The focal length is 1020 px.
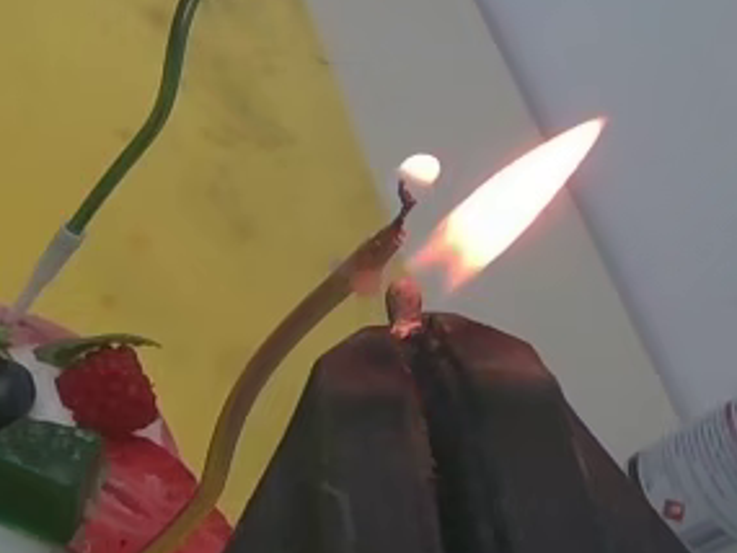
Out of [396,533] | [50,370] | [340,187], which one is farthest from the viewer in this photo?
[340,187]

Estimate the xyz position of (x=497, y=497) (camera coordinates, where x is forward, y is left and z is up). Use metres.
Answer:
(0.070, -0.009, -0.015)

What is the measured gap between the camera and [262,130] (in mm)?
505

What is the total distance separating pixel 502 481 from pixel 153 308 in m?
0.32

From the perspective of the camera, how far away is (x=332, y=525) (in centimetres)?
6.6

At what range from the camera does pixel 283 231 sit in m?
0.47

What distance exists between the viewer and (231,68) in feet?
1.70

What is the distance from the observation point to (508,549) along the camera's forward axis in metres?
0.07

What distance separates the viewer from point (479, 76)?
78.0 centimetres

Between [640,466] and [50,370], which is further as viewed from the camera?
[640,466]

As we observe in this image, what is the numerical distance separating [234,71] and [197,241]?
0.14m

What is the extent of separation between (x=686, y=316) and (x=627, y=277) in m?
0.06

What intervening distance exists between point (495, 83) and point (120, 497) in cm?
64.2

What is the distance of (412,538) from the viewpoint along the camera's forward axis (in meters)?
0.07

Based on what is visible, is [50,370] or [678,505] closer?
[50,370]

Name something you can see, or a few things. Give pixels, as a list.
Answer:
- greenish candle (169, 78)
- pinkish candle (254, 381)
- short match (404, 311)

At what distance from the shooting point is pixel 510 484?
0.07m

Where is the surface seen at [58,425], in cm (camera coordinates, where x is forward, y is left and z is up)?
(19.6, 6.0, -2.9)
